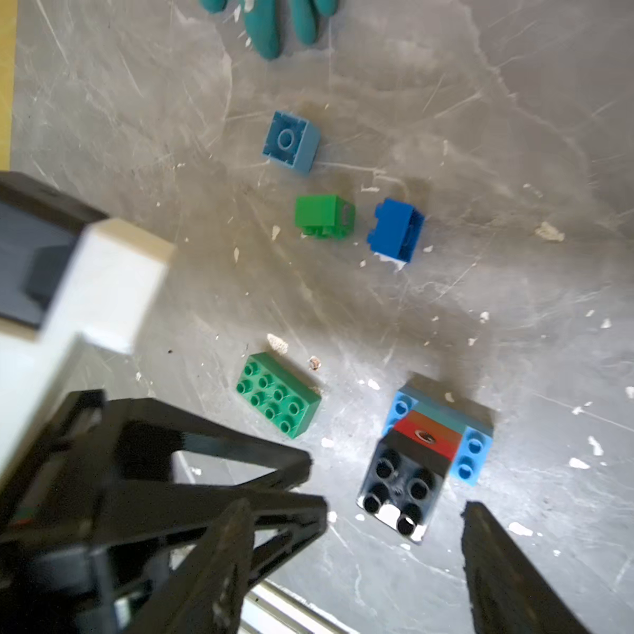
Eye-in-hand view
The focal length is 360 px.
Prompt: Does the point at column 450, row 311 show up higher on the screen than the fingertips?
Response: Yes.

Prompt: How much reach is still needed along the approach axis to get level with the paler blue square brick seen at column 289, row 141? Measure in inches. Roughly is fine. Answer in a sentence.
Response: In the pointing direction, the distance still to close between the jaws and the paler blue square brick seen at column 289, row 141 is 9in.

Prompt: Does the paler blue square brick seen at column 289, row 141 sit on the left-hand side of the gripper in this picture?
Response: yes

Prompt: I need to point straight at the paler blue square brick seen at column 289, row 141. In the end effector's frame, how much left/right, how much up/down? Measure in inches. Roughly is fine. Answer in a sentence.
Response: In the gripper frame, pointing the fingers straight at the paler blue square brick seen at column 289, row 141 calls for a shift of 2in to the left and 3in up.

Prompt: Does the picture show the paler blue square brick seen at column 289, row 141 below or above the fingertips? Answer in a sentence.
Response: In the picture, the paler blue square brick seen at column 289, row 141 is above the fingertips.

